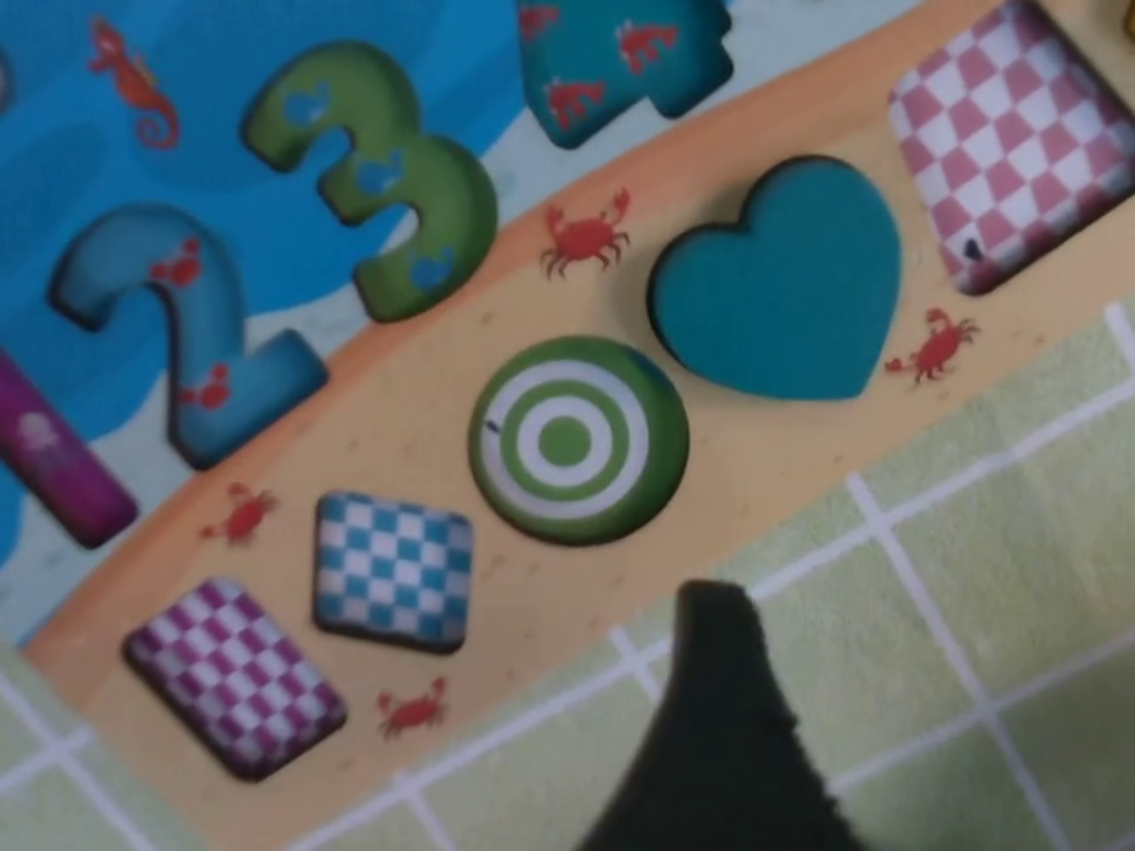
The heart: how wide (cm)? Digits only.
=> 3.7
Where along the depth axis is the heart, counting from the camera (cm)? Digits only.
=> 16.6
